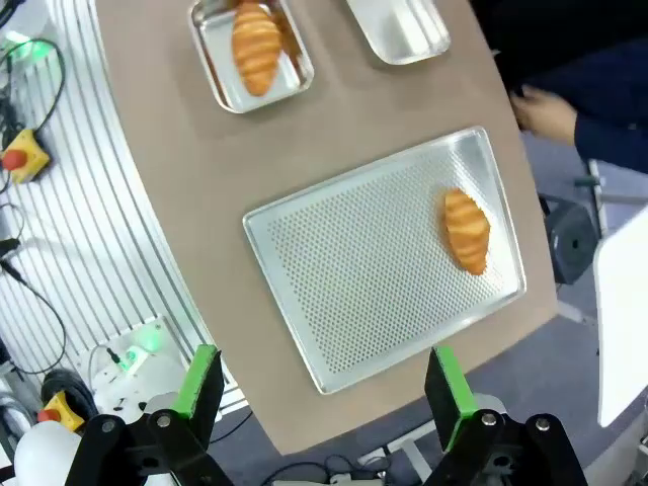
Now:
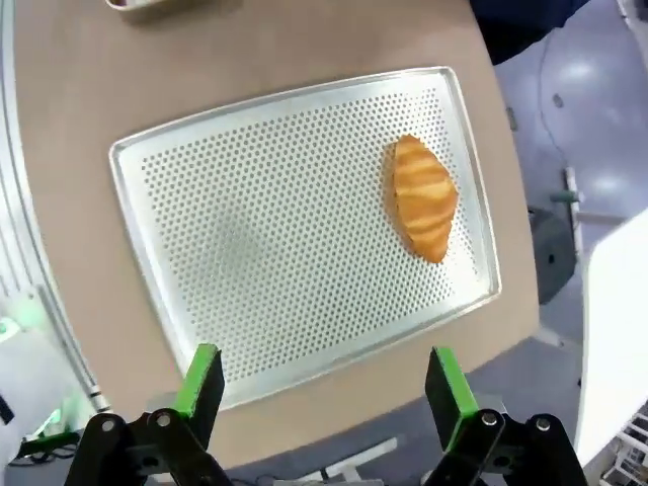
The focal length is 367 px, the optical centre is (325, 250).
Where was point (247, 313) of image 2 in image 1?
[350, 322]
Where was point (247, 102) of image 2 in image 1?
[340, 177]
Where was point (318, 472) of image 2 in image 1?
[380, 449]
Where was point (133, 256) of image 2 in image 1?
[267, 292]
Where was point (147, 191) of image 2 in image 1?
[274, 246]
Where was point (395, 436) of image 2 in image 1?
hidden
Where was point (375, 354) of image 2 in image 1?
[437, 343]
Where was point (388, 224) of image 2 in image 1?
[442, 250]
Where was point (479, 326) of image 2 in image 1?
[511, 316]
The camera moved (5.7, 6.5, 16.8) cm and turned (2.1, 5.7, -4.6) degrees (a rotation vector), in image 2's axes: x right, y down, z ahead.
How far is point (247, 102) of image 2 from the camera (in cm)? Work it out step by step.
In image 1: (340, 177)
Lens distortion: too large to triangulate
Depth by eye: about 34.6 cm
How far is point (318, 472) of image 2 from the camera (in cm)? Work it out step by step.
In image 1: (380, 449)
Lens distortion: too large to triangulate
Depth by eye: about 143.1 cm
